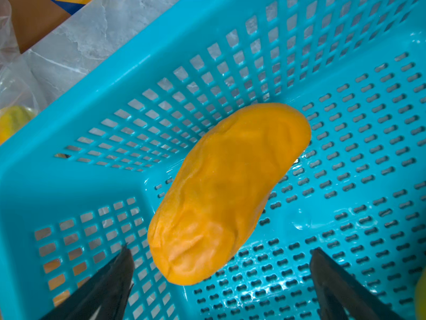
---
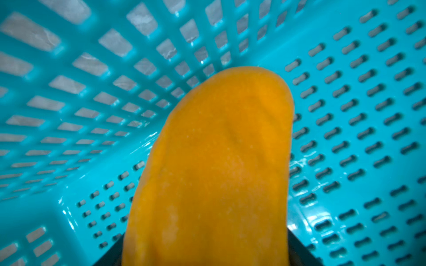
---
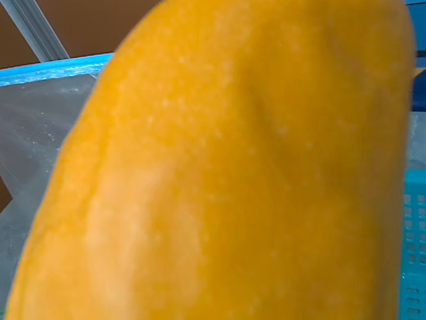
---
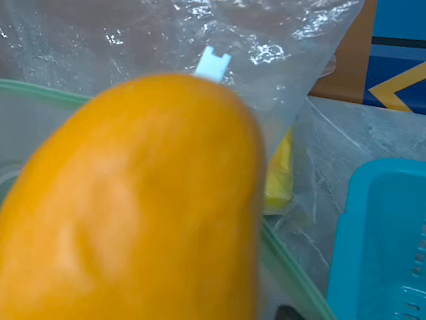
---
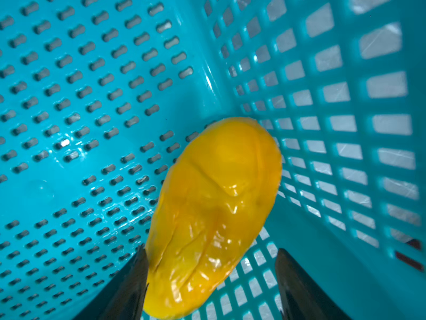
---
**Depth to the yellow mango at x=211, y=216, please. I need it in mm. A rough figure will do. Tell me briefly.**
Estimated at 87 mm.

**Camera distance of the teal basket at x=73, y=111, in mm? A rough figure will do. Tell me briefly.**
Close to 110 mm.

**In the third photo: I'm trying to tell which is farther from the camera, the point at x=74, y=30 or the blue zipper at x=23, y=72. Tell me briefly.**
The point at x=74, y=30, by depth.

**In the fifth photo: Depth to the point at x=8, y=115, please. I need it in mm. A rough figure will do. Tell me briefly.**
The camera is 107 mm from the point at x=8, y=115.

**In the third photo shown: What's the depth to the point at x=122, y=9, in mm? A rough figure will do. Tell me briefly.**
It's about 622 mm away.

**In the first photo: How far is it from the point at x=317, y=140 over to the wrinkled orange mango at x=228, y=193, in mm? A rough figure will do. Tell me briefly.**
Roughly 94 mm in a straight line.

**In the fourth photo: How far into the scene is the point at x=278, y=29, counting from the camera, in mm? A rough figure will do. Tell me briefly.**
200 mm or so.

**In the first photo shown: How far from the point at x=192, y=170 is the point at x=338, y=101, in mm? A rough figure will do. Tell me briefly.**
They're about 133 mm apart.

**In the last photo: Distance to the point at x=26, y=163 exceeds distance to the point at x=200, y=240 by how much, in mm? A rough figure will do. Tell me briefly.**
30 mm, approximately.

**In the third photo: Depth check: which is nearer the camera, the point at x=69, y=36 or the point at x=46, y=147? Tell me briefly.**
Pretty sure it's the point at x=46, y=147.

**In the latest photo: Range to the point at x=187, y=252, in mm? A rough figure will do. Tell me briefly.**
87 mm, roughly.

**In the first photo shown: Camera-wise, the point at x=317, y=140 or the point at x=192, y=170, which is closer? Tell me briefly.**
It's the point at x=192, y=170.

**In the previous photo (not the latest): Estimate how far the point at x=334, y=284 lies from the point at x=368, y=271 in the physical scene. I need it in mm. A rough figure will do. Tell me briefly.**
They're about 41 mm apart.

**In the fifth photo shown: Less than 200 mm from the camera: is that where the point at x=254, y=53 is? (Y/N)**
Y

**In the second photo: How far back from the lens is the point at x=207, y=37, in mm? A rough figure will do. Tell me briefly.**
The depth is 61 mm.

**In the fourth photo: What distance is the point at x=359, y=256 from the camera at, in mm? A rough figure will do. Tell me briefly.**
The point at x=359, y=256 sits about 298 mm away.

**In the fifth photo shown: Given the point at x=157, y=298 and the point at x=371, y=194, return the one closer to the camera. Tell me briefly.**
The point at x=371, y=194 is in front.

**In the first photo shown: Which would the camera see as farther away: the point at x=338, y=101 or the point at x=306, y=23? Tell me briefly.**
The more distant is the point at x=338, y=101.

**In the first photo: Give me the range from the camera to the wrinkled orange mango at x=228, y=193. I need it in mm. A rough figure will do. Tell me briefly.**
Around 119 mm.

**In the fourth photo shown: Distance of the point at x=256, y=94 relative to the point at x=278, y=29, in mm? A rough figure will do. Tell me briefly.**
roughly 35 mm

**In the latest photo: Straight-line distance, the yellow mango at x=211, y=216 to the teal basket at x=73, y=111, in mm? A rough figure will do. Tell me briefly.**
approx 104 mm

